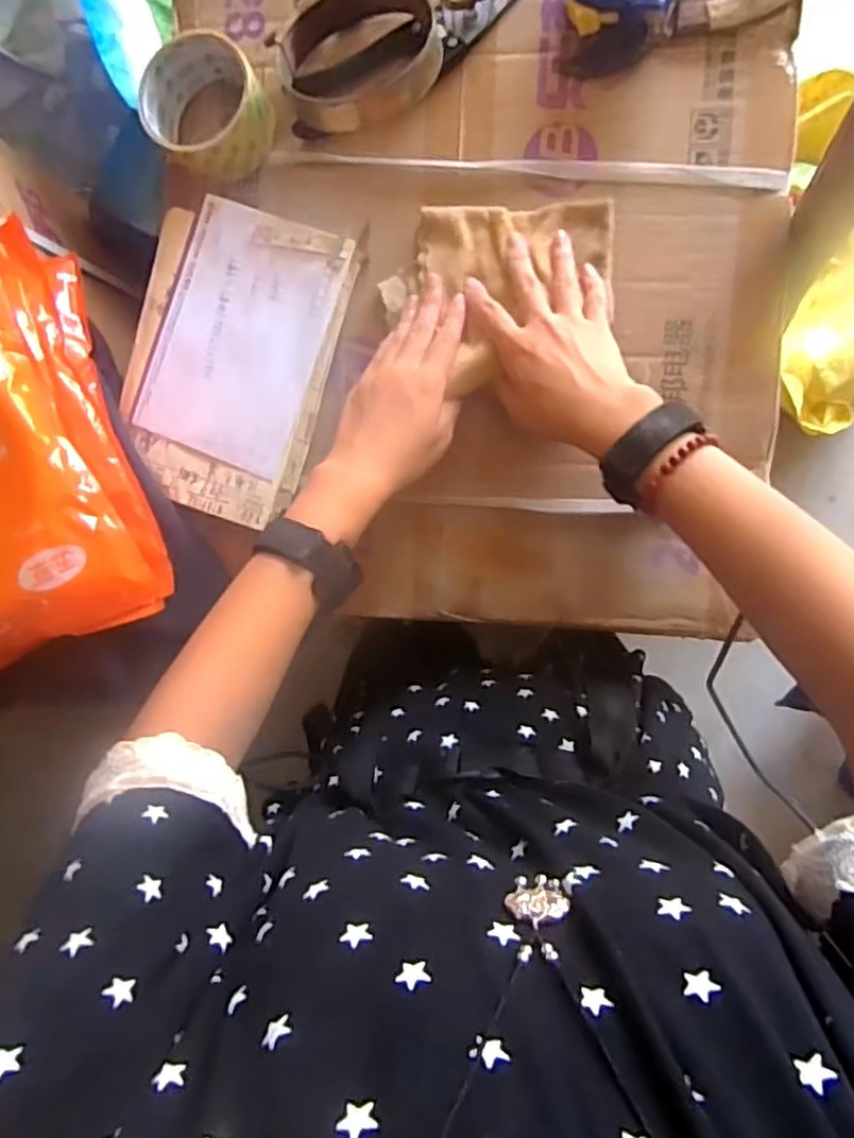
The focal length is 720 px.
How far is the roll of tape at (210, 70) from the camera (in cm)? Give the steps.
Opposite edges: (211, 30), (212, 181)
Physical size ≈ 10.9 cm
Size in pixels = √((212 - 211)² + (181 - 30)²) = 151 px
Distance = focal length · physical size / size in pixels = 720 · 10.9 / 151 = 52.0 cm
